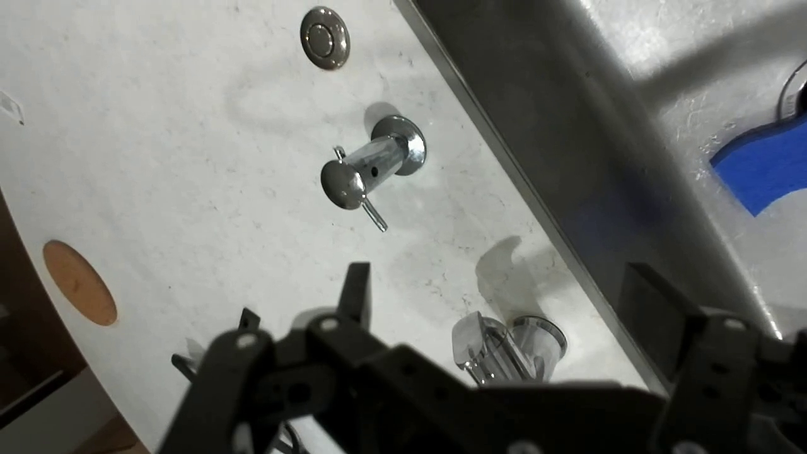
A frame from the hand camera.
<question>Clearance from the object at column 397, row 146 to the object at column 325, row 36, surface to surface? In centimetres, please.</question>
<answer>5.3 cm</answer>
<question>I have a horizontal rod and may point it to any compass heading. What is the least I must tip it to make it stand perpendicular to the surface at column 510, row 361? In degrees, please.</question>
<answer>2°</answer>
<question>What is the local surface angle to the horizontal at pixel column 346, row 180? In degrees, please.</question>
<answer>13°</answer>
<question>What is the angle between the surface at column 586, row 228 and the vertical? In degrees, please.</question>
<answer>1°</answer>
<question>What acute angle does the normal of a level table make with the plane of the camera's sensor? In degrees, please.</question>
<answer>48°</answer>
